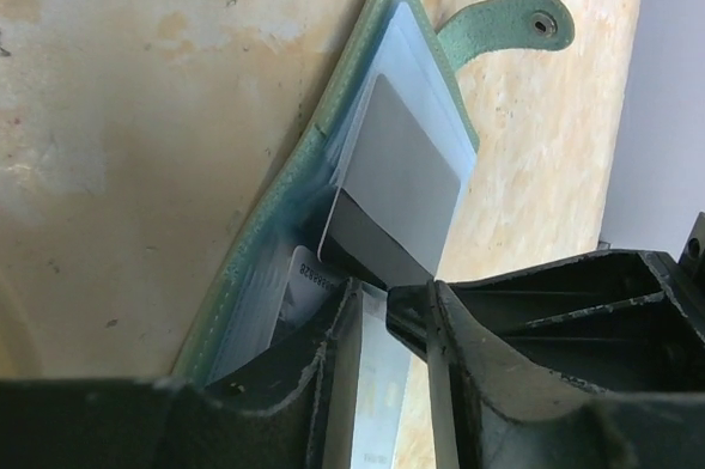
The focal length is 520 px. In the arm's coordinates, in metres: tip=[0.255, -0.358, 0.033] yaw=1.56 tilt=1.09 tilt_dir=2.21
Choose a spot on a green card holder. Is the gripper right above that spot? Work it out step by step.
Green card holder: pixel (524, 20)
Going straight down, the gripper lands at: (326, 274)
Error right in the image ~ 0.082 m
Error up in the image ~ 0.078 m
Image right, in the arm's axes = (cos(yaw), sin(yaw)) = (cos(1.56), sin(1.56)) = (0.011, 1.000)
Image up, in the arm's axes = (-sin(yaw), cos(yaw)) = (-1.000, 0.011)
Move = error right * image right + error up * image up = 0.082 * (0.011, 1.000) + 0.078 * (-1.000, 0.011) = (-0.077, 0.083) m
Target = tip + move = (0.255, -0.358) + (-0.077, 0.083) = (0.178, -0.275) m
Length of the move = sqrt((-0.077)**2 + 0.083**2) = 0.113 m
Lined up (within 0.02 m)? 0.113 >= 0.02, so no
